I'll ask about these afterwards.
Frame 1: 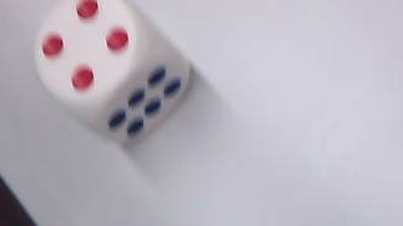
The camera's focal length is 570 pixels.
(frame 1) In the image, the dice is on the left.
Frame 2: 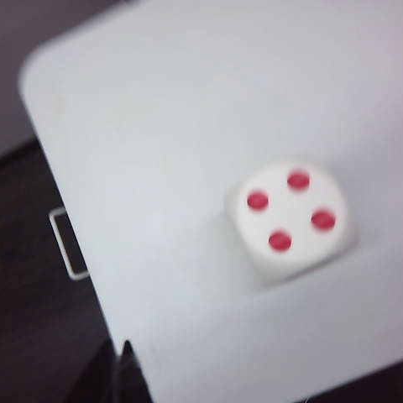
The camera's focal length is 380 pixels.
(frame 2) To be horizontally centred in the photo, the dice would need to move left.
